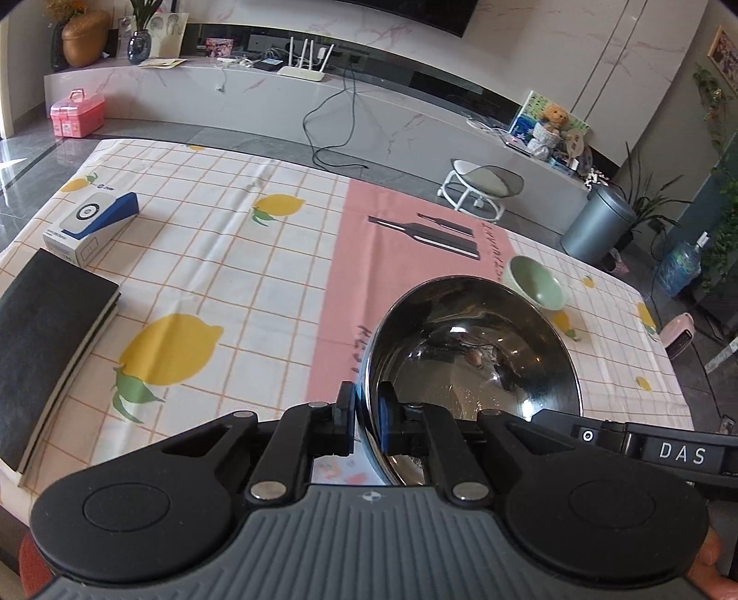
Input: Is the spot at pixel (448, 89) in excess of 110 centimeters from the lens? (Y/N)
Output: Y
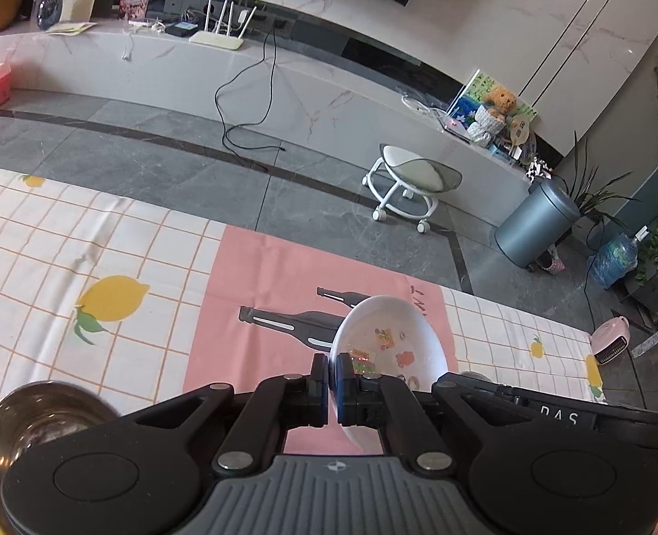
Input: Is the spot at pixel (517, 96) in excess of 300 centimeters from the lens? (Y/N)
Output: N
